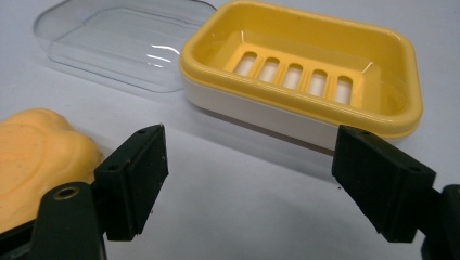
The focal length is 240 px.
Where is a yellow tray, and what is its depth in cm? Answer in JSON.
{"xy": [321, 67], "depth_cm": 17.0}
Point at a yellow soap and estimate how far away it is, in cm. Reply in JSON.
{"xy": [50, 156], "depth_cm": 9.3}
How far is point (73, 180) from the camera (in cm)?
9.4
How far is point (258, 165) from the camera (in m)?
0.132
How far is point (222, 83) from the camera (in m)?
0.122
